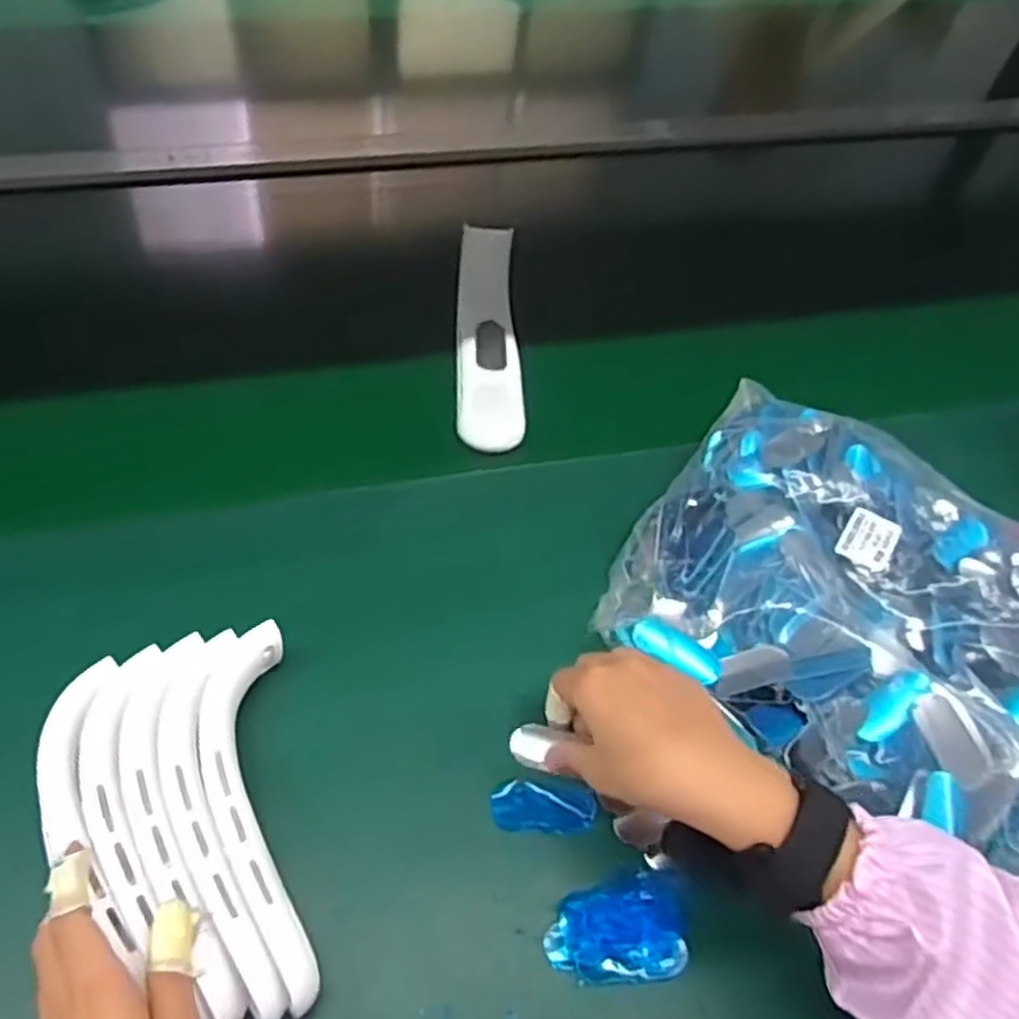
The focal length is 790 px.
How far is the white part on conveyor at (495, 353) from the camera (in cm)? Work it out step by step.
Edges: (493, 228), (492, 455)
Physical size ≈ 17.9 cm
Size in pixels = sqrt((493 - 492)^2 + (455 - 228)^2) = 227 px
Distance = focal length * physical size / size in pixels = 790 * 17.9 / 227 = 62.3 cm
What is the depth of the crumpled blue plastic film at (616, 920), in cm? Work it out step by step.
Edges: (542, 944), (687, 944)
Physical size ≈ 7.7 cm
Size in pixels = 687 - 542 = 145 px
Distance = focal length * physical size / size in pixels = 790 * 7.7 / 145 = 42.0 cm
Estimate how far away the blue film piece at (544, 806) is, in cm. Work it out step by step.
Edges: (489, 805), (599, 805)
Physical size ≈ 6.3 cm
Size in pixels = 599 - 489 = 110 px
Distance = focal length * physical size / size in pixels = 790 * 6.3 / 110 = 45.2 cm
